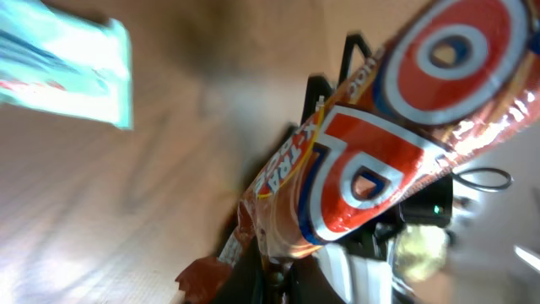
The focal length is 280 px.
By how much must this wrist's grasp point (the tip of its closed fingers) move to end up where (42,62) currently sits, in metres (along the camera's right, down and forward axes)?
(-0.145, -0.091, 0.077)

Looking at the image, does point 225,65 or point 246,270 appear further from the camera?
point 225,65

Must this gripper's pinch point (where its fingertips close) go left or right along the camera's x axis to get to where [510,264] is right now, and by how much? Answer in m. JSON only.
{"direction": "right", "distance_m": 1.840}

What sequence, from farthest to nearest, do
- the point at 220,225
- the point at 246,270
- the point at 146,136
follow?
the point at 220,225 → the point at 146,136 → the point at 246,270

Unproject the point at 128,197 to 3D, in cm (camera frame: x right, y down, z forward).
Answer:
(-14.0, 4.4, 26.6)

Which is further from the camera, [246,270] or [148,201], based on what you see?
[148,201]

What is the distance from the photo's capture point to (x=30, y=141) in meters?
0.193

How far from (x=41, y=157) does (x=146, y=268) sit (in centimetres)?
15.5

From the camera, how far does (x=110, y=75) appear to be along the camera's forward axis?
222mm

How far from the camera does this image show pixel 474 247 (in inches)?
85.06

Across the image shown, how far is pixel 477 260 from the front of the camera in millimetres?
2181

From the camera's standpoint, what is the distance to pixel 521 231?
6.552ft

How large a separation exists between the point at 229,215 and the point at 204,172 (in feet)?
0.312

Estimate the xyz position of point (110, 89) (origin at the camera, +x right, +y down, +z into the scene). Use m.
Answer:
(-0.131, -0.052, 0.222)

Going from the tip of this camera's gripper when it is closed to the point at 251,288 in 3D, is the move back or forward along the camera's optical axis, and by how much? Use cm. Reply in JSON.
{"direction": "back", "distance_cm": 3.2}

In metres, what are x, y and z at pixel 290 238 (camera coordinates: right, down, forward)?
(0.005, 0.023, 0.073)

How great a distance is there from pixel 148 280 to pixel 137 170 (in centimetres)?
12.2

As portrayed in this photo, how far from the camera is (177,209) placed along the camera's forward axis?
32.5 cm

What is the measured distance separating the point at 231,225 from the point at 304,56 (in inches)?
17.54

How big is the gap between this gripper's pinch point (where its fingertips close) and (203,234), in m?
0.303

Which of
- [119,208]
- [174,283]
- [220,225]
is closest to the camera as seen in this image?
[119,208]

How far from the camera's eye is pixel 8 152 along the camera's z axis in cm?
18.2

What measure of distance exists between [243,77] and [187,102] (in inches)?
5.30

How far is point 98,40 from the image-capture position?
0.213 m

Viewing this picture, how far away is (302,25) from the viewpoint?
648 millimetres

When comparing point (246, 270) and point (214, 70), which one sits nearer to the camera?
point (246, 270)

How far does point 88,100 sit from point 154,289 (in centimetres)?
21.5
